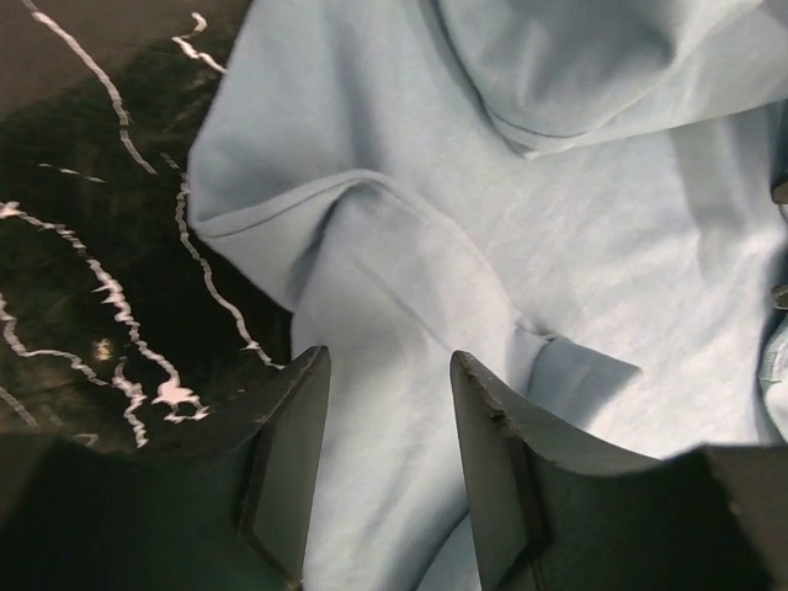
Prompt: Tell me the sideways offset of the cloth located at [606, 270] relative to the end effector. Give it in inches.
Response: For the cloth located at [606, 270]: 4.0 inches to the right.

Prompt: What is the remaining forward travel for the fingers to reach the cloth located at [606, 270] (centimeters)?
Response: 7.5 centimeters or so.

